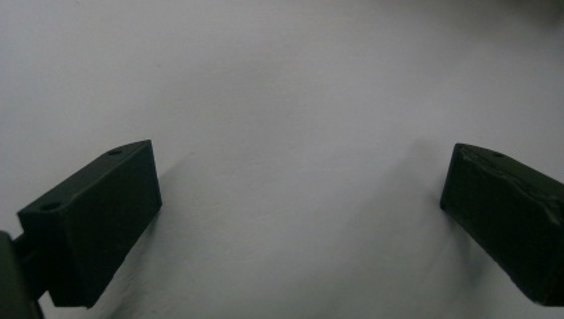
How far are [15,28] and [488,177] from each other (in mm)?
183

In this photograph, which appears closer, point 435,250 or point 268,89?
point 435,250

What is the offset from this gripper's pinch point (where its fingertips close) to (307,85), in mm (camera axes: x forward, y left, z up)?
(4, 0, 32)

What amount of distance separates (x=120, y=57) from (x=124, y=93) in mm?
19

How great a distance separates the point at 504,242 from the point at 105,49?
0.151m

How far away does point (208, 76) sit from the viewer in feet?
0.381

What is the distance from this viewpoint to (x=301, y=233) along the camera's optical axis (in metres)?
0.093

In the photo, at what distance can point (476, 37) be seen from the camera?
12.8 centimetres

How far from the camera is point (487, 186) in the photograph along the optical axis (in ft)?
0.220

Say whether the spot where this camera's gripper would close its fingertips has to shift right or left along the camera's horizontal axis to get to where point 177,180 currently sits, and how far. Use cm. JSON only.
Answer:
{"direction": "left", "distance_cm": 4.6}

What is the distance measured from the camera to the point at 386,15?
0.132 metres

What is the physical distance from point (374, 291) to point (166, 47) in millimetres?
121

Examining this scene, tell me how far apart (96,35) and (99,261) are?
0.106m

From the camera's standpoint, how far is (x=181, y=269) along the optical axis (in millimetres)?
88

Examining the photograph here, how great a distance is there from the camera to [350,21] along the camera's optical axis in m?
0.130

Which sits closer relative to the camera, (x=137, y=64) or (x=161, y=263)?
(x=161, y=263)

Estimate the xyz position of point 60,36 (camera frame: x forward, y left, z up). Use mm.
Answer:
(123, 95, 53)

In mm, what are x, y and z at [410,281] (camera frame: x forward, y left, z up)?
(87, -39, -37)

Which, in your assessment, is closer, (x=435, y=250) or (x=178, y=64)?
(x=435, y=250)

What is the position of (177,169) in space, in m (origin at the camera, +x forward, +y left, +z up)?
(0.100, 0.036, -0.003)

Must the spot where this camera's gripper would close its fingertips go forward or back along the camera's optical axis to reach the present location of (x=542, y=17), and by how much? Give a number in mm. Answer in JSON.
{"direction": "forward", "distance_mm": 22}

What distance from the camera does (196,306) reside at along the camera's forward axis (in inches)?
3.29

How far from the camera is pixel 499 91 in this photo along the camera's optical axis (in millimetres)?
117

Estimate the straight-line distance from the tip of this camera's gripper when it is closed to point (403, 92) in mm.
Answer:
49

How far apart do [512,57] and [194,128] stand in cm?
13.7
